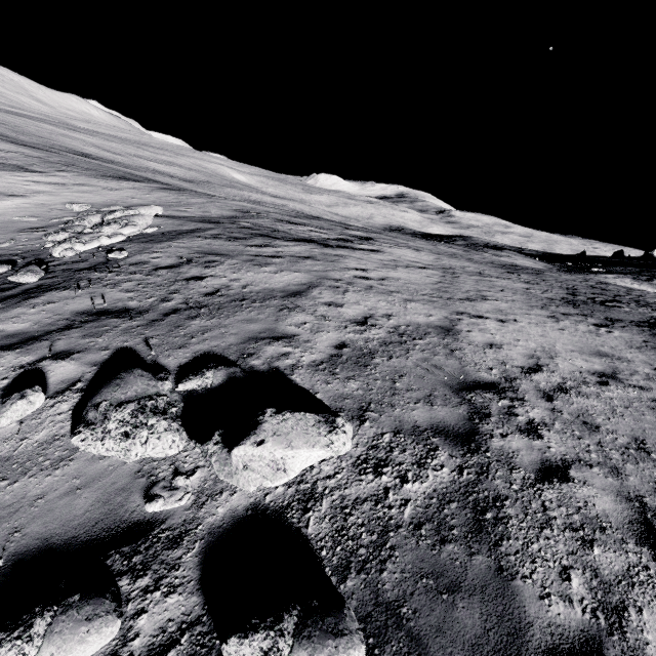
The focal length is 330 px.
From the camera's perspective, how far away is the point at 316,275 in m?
10.6

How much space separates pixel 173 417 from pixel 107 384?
136cm

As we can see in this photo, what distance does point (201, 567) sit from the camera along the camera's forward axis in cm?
327

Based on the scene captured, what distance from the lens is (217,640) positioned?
2.84 meters

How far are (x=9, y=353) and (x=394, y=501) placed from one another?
7247 mm

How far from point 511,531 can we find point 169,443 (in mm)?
4197

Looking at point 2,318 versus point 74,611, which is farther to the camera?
point 2,318

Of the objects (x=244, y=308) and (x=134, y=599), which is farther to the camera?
(x=244, y=308)

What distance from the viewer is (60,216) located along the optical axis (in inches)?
588

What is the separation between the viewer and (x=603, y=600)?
122 inches

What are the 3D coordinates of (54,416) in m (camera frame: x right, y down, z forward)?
(-4.12, 1.34, 4.95)

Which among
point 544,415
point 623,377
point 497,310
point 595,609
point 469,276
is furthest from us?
point 469,276

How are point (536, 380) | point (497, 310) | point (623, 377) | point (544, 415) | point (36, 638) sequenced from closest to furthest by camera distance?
1. point (36, 638)
2. point (544, 415)
3. point (536, 380)
4. point (623, 377)
5. point (497, 310)

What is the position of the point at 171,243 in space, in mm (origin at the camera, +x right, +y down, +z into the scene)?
(-5547, -3001, 11641)

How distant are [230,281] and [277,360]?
4.37m

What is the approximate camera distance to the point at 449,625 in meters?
2.86

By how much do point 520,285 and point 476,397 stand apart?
46.5ft

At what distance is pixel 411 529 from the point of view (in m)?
3.65

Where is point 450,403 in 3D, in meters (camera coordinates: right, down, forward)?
(2.08, 1.28, 5.56)

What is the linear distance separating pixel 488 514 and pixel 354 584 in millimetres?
1730

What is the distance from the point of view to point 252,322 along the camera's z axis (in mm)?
7477

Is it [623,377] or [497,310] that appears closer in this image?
[623,377]

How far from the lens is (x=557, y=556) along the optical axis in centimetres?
341
